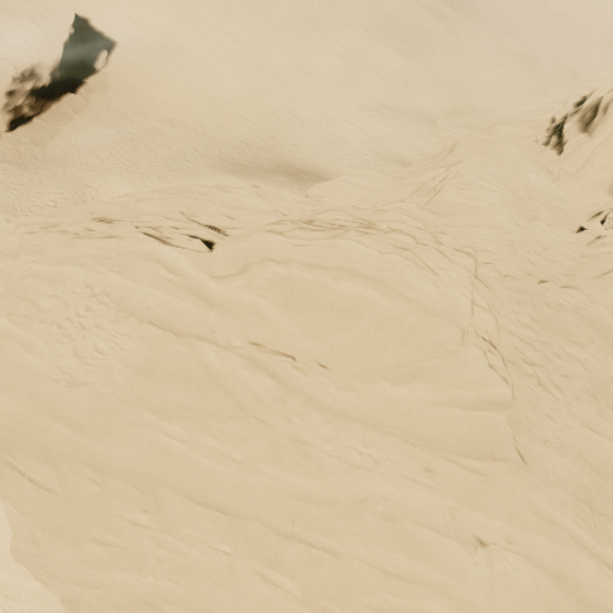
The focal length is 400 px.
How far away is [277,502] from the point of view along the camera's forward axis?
42.8 feet

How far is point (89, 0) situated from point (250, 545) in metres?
41.5

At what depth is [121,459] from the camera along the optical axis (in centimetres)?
1314

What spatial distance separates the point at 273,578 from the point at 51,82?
111 ft

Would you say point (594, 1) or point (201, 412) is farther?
point (594, 1)

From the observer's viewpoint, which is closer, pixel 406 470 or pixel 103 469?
pixel 406 470

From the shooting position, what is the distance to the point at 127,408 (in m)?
13.3

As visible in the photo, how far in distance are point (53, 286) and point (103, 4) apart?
31606 mm

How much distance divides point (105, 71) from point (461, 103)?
3406 centimetres

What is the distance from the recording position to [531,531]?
10701 millimetres

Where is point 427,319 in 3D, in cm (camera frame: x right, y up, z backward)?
(339, -34, -1110)

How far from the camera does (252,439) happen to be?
43.0 feet

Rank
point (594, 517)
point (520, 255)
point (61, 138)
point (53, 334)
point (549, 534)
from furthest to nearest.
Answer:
point (61, 138) > point (520, 255) > point (53, 334) > point (594, 517) > point (549, 534)

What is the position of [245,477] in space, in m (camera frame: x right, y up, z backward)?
(-1.88, -5.39, -13.11)

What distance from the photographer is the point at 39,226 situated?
2101 centimetres

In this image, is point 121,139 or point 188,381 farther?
point 121,139

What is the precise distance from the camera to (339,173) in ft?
104

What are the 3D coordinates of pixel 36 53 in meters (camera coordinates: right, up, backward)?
(-18.01, 16.94, -27.32)

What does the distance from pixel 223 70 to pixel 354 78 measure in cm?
1234

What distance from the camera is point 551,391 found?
12.4m

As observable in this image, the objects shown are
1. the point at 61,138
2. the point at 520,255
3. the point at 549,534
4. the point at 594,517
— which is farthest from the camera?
the point at 61,138

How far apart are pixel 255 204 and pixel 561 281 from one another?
542 inches

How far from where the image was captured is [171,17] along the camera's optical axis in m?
34.0
